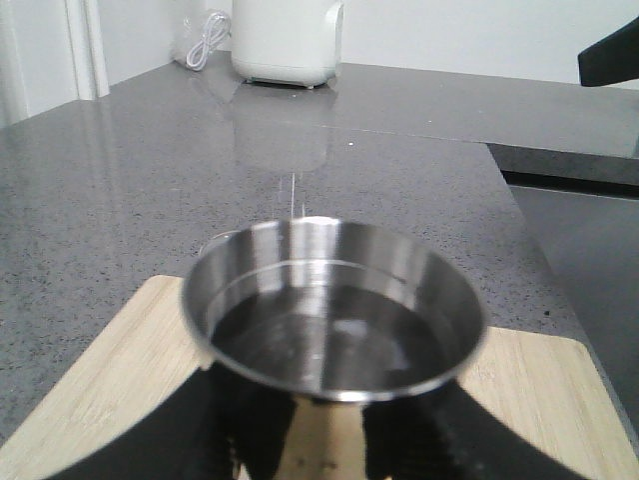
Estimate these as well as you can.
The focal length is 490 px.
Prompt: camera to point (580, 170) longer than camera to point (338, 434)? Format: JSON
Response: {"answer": true}

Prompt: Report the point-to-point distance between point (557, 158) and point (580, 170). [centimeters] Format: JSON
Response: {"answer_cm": 3.9}

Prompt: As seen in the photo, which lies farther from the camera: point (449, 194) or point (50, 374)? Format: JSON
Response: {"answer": "point (449, 194)"}

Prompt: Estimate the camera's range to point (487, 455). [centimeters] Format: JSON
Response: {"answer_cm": 6.6}

